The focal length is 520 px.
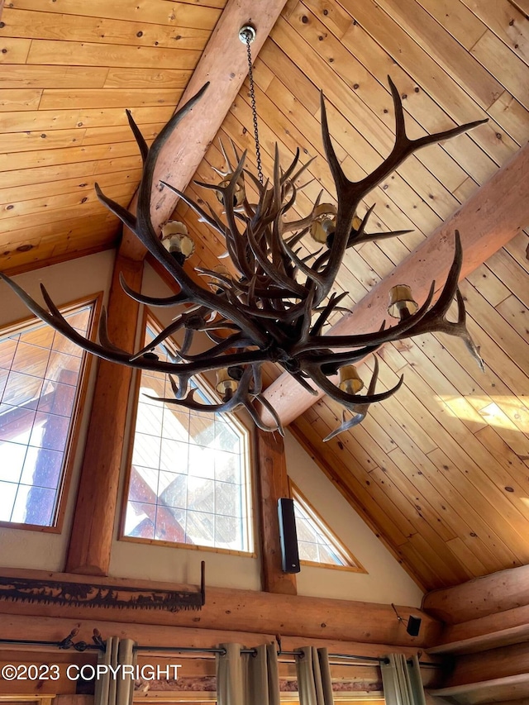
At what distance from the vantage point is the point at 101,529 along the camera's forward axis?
316cm

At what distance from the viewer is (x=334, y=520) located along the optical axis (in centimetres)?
436

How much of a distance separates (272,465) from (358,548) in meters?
1.02

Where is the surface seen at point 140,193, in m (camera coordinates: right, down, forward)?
(-0.34, -0.44, 1.43)

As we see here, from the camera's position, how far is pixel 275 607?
3504 millimetres

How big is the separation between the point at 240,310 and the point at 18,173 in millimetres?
2091

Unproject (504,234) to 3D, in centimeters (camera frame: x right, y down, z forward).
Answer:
(122, -60, 263)

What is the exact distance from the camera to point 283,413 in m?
4.04

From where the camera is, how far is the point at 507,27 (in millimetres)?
2402

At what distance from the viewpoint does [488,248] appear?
2.72 m

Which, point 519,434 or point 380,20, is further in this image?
point 519,434

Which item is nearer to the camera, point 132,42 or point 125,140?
point 132,42

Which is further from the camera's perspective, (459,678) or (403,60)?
(459,678)

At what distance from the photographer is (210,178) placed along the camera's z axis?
397 cm

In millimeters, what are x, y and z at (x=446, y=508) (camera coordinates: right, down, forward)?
(1421, 1218, 4039)

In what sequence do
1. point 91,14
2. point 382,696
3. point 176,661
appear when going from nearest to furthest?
point 91,14
point 176,661
point 382,696

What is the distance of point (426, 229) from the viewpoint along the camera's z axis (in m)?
3.13

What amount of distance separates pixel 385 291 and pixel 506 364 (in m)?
0.89

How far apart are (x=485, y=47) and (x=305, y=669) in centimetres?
369

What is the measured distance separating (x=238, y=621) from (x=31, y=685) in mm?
1236

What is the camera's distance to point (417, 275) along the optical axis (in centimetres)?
296

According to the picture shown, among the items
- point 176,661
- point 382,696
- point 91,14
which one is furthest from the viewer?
point 382,696

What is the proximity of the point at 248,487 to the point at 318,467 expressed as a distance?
755mm
